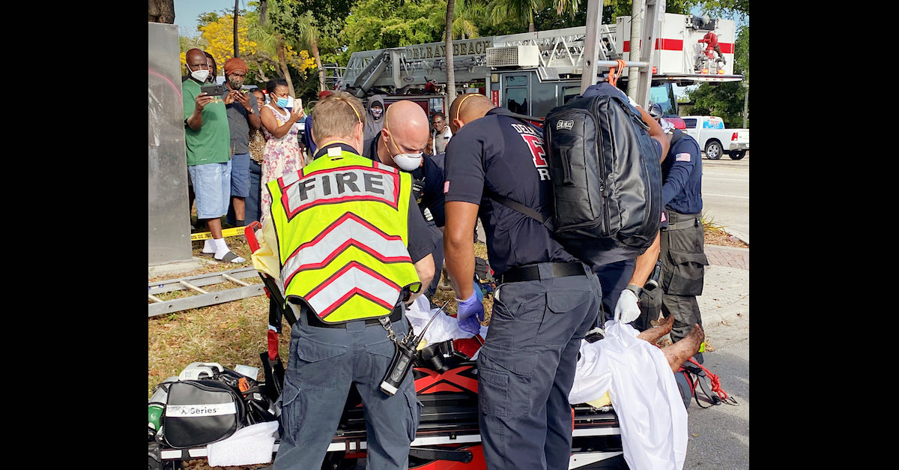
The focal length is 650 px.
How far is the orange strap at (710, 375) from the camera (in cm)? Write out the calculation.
Endpoints: (693, 357), (728, 402)
Physical size: about 36.3 cm
Apparent size = sqrt((728 - 693)^2 + (402 - 357)^2) = 57 px
Depth = focal length * physical size / apparent size = 650 * 36.3 / 57 = 413.9 cm
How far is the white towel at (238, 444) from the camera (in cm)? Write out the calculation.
Endpoints: (206, 449), (276, 439)
Physical size: about 29.9 cm
Apparent size = sqrt((276 - 206)^2 + (449 - 439)^2) = 71 px
Depth = focal length * physical size / apparent size = 650 * 29.9 / 71 = 273.7 cm
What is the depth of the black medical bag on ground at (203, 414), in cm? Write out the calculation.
Endpoints: (162, 415), (243, 415)
Physical size: about 34.8 cm
Apparent size = 243 - 162 = 81 px
Depth = focal length * physical size / apparent size = 650 * 34.8 / 81 = 279.3 cm
